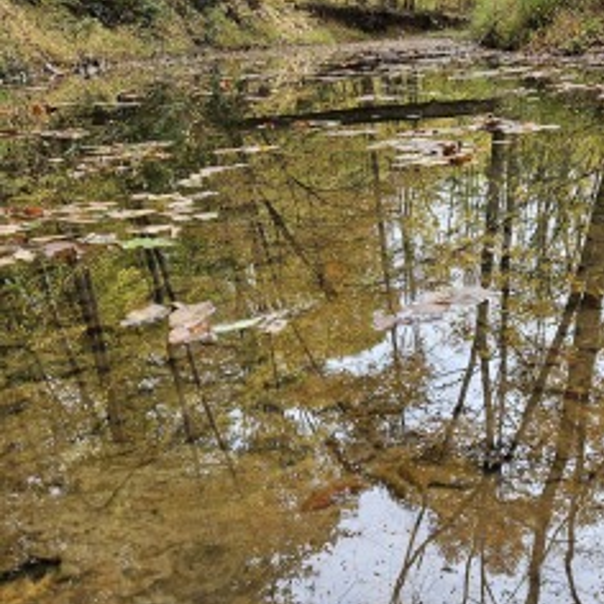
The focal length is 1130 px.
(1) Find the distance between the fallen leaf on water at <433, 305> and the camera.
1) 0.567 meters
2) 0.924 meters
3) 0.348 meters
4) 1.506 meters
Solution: 4
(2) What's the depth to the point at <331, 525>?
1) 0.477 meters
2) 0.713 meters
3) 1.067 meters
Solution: 3
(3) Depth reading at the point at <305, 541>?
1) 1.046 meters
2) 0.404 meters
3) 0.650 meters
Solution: 1
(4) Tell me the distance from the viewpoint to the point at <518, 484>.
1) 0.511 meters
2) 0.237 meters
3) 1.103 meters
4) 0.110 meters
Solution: 3
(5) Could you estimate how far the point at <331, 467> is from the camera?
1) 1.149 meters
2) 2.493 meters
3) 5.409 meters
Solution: 1
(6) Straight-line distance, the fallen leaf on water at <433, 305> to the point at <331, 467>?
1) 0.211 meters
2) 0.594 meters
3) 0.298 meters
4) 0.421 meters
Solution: 4
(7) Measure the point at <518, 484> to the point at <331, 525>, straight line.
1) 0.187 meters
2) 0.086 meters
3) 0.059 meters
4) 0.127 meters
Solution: 1
